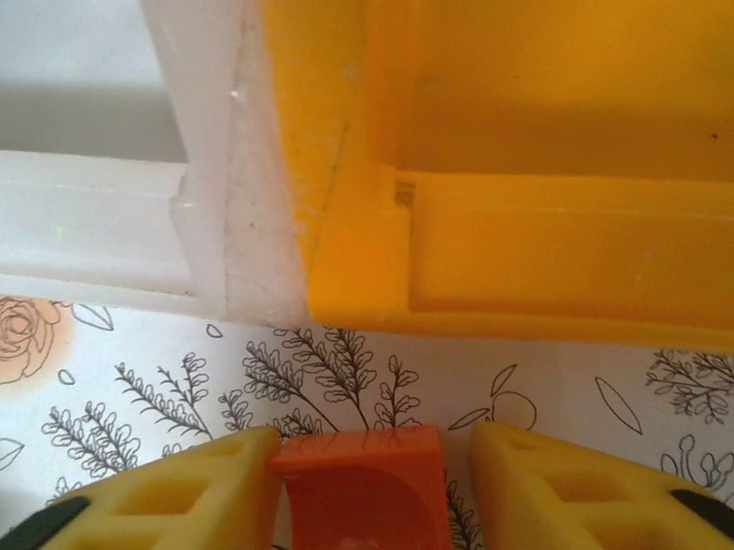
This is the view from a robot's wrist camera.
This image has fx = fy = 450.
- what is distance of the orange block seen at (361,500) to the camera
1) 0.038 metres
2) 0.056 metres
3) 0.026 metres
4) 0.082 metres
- 4
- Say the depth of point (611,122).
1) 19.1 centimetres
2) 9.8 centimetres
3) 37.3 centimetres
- 2
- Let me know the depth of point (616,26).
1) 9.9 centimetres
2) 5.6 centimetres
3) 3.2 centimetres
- 1
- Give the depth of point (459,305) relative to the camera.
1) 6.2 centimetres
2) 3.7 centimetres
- 1
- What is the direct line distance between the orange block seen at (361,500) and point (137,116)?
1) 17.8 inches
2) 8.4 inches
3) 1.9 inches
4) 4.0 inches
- 4
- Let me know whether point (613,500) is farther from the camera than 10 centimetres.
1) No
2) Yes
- 1
